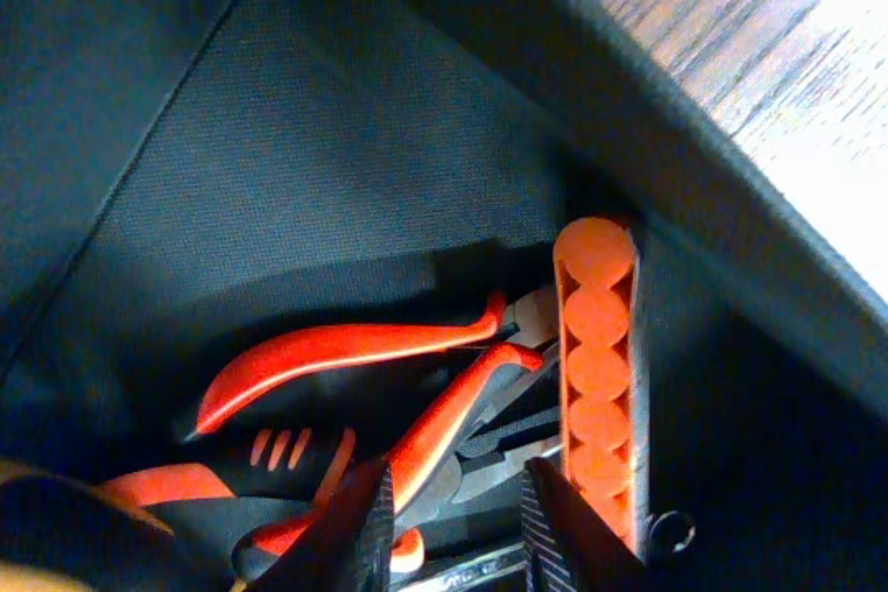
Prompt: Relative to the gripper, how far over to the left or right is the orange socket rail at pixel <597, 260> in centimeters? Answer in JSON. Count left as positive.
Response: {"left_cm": -2.7}

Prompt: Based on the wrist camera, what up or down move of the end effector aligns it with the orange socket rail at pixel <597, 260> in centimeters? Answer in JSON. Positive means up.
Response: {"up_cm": 3.3}

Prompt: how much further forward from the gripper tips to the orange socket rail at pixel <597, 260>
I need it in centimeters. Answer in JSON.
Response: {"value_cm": 2.6}

